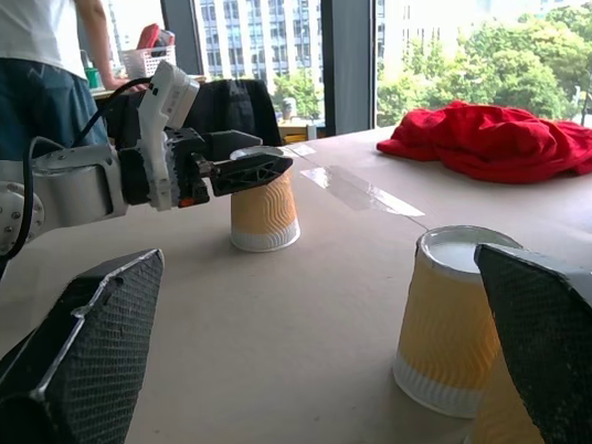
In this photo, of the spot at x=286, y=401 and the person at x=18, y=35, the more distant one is the person at x=18, y=35.
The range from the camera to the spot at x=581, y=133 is 53.8 cm.
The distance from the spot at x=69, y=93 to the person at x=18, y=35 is 16.1 cm.
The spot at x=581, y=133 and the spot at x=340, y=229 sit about 33.3 cm from each other.
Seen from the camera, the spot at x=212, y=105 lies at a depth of 102.1 cm.
